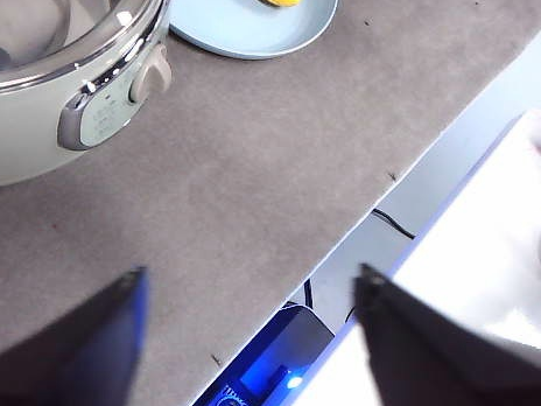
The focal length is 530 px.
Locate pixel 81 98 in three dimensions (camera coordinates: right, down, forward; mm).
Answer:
(-97, -53, 265)

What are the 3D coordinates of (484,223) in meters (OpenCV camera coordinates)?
(0.195, 0.018, 0.493)

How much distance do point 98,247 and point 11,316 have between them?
0.07m

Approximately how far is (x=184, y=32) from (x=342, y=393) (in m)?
0.30

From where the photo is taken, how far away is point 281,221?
0.41m

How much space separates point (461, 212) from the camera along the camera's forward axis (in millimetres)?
485

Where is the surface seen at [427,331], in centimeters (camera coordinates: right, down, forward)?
(2.8, 2.3, 9.7)

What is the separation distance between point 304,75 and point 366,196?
12.0 centimetres

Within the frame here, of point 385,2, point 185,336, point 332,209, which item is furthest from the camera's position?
point 385,2

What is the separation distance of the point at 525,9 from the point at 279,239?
1.389ft

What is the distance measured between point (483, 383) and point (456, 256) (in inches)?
16.06

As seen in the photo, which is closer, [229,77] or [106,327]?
[106,327]

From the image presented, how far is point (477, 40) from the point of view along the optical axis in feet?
1.83

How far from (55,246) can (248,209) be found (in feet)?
0.46

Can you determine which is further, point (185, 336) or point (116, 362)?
point (185, 336)

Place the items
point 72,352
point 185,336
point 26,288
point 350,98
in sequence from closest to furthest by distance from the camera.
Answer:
point 72,352 → point 26,288 → point 185,336 → point 350,98

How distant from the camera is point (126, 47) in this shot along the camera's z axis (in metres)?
0.27

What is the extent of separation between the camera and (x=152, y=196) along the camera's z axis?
381 millimetres

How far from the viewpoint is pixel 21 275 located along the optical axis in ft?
1.10

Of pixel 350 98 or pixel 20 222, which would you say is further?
pixel 350 98

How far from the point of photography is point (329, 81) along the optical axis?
472mm

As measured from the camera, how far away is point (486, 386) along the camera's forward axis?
0.261ft

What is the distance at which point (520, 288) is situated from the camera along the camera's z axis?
1.590 feet
